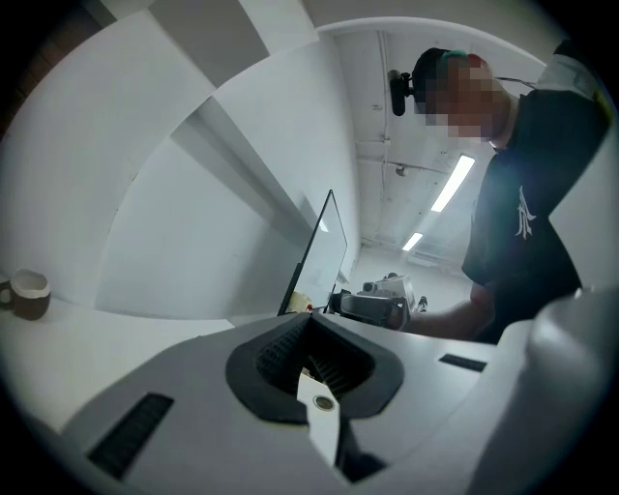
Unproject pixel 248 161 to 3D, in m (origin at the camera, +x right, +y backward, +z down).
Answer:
(-0.303, -0.631, -0.410)

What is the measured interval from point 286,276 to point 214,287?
735mm

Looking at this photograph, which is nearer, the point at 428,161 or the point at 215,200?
the point at 215,200

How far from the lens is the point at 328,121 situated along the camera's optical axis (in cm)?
102.6

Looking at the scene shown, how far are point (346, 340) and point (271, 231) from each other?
99.5 cm

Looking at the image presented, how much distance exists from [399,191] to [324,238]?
2498 mm

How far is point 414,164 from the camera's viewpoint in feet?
6.220

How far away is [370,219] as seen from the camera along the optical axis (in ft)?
12.200

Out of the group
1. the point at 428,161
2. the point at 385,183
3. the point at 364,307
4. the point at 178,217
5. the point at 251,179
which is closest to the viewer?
the point at 364,307

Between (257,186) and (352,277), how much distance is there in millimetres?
4936

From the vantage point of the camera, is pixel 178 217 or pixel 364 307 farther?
pixel 178 217

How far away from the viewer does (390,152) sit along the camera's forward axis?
1.885 metres

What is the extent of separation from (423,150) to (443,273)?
4.555 meters

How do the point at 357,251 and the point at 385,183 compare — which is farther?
the point at 357,251

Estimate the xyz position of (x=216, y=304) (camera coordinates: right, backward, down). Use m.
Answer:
(-0.535, -0.719, 0.341)

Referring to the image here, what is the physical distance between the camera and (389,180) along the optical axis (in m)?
2.440

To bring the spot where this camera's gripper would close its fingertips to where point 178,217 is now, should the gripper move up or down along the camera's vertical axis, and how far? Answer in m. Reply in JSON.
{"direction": "up", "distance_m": 0.165}

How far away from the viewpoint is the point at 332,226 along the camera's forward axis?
1.224 meters

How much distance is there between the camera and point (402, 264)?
15.267 feet

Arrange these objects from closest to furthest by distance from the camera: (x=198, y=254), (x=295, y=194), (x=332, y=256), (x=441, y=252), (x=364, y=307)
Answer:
(x=364, y=307), (x=198, y=254), (x=295, y=194), (x=332, y=256), (x=441, y=252)

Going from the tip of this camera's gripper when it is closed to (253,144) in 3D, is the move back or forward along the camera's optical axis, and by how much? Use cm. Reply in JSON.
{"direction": "forward", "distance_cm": 41.1}

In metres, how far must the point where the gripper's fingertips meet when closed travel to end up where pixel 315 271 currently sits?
1.010

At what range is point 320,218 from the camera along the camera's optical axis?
95.6 centimetres

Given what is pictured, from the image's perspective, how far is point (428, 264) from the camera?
411.7 centimetres

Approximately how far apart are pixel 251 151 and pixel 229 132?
0.122 metres

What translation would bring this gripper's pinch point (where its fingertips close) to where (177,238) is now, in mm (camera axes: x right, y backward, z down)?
(-550, -368, -80)

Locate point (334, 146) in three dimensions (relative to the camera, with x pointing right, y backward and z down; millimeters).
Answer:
(237, -1239, -950)
